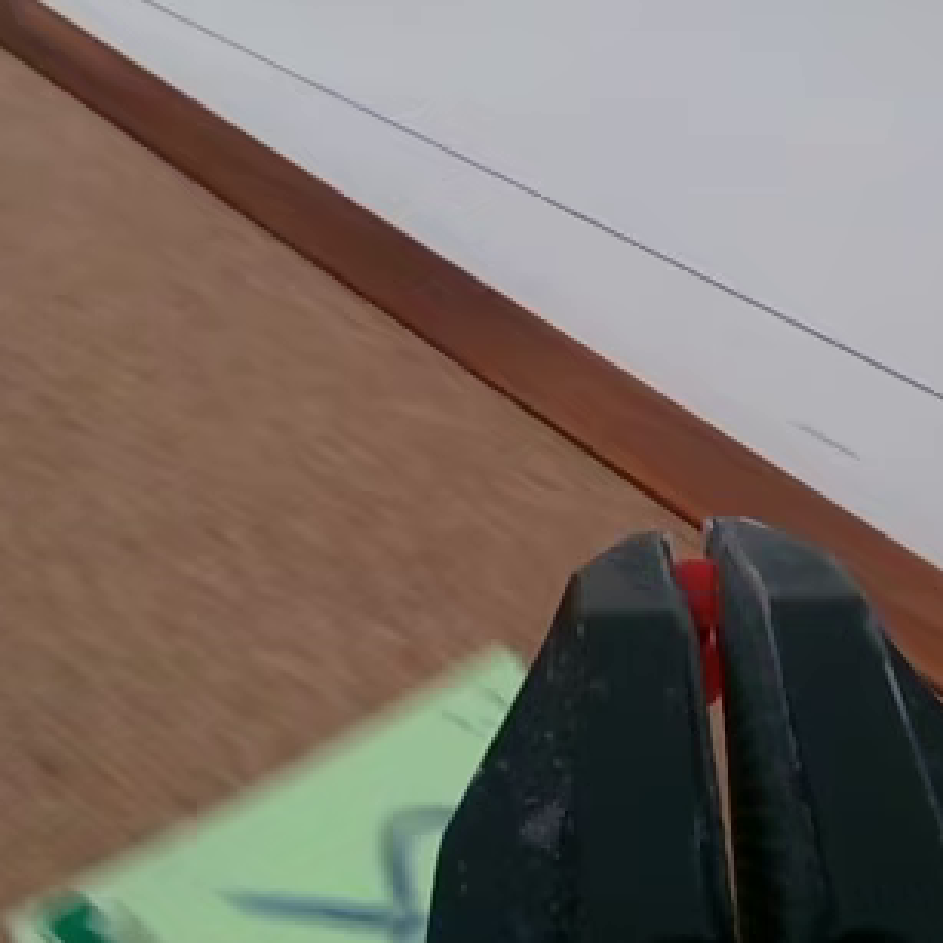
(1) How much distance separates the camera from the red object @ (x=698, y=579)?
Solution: The camera is 8.9 cm from the red object @ (x=698, y=579).
